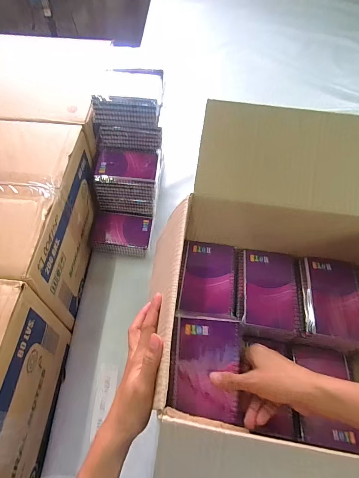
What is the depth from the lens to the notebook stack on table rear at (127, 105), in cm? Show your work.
Edges: (129, 68), (129, 150)
True span across the view ≈ 17.7 cm
Apparent span = 150 − 68 = 82 px
Focal length ≈ 290 px
Distance from the camera = focal length × true span ÷ apparent span = 290 × 17.7 ÷ 82 = 62.6 cm
